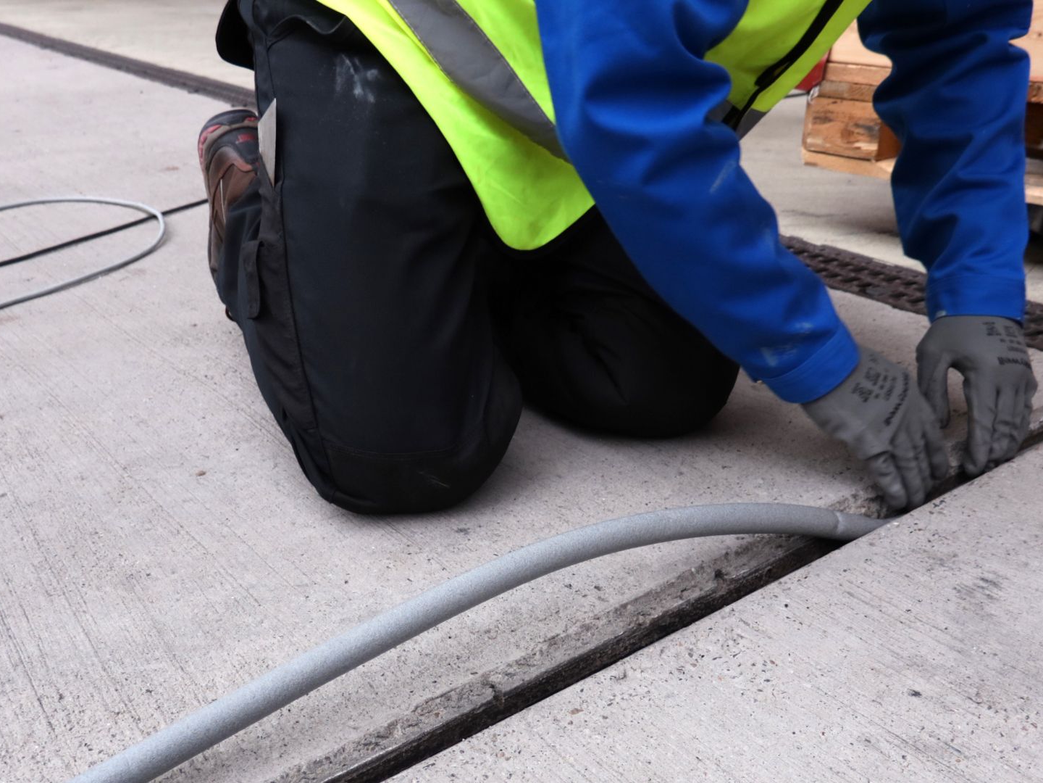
(1) I need the actual distance from the black knee pad at (399, 473) to the blue sleeve cuff at (818, 371), not the on-screen one.
(A) 1.5 meters
(B) 0.8 meters
(C) 0.4 meters
(D) 0.2 meters
Solution: (C)
(2) How do the gray work glove at (886, 429) and the gray foam backer rod compare, which is closer to the camera?
(A) the gray foam backer rod
(B) the gray work glove
Solution: (A)
(3) How much distance lies between the gray work glove at (886, 429) and the work boot at (227, 170), point to point?
(A) 1.7 meters
(B) 0.4 meters
(C) 0.9 meters
Solution: (C)
